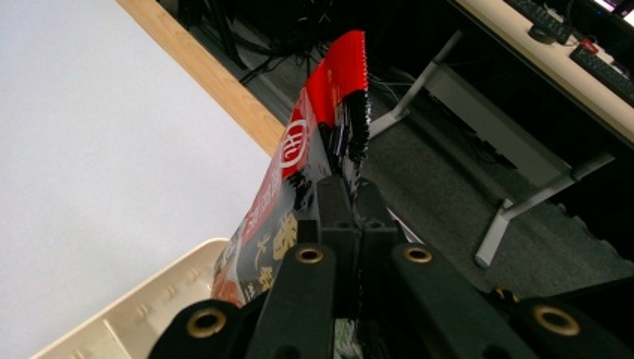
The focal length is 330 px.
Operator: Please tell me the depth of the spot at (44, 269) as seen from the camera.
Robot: The spot at (44, 269) lies at roughly 27.7 cm from the camera.
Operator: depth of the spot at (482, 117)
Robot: Measured from the camera, the spot at (482, 117) is 153.0 cm away.
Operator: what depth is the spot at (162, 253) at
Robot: From where the picture was taken, the spot at (162, 253) is about 32.2 cm away.
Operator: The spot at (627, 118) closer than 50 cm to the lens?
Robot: no
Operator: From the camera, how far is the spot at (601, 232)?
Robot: The spot at (601, 232) is at a depth of 196.0 cm.
